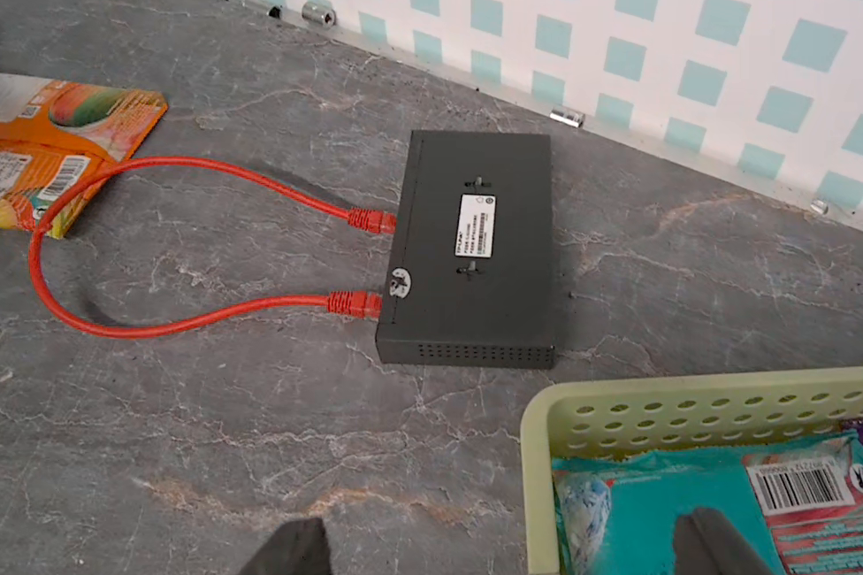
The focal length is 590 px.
### to reach the basket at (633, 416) do the jaws go right?
yes

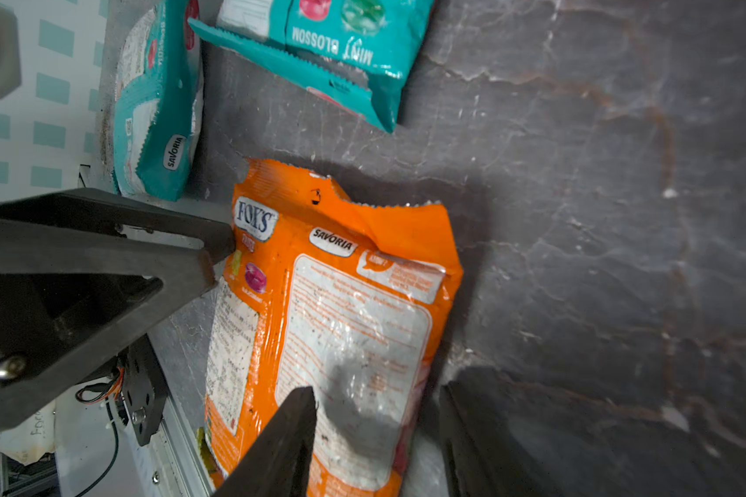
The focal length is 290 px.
### to reach the teal mint bag at (337, 39) do the jaws go right?
no

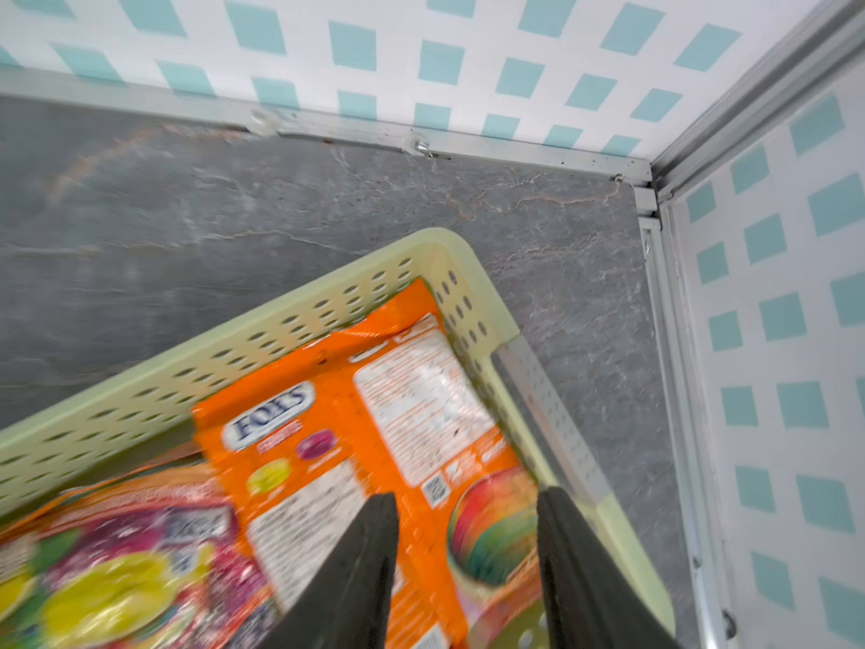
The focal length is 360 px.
### to reach the basket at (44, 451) do the jaws go right?
no

